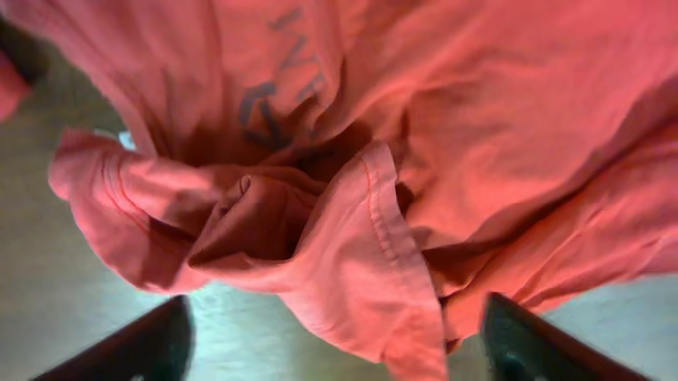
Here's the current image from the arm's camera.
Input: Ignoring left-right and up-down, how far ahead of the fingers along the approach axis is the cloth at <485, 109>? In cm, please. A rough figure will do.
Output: 11
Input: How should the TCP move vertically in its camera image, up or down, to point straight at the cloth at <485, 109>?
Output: up
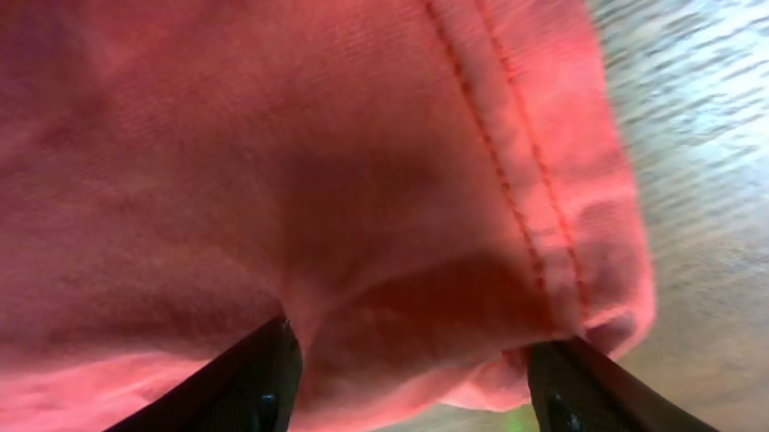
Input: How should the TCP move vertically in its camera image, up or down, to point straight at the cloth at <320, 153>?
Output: up
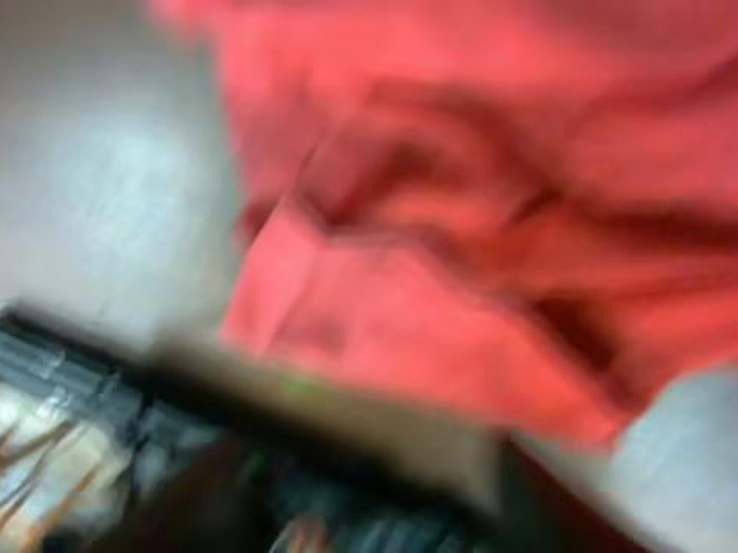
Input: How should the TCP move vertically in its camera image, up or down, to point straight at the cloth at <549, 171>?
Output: up
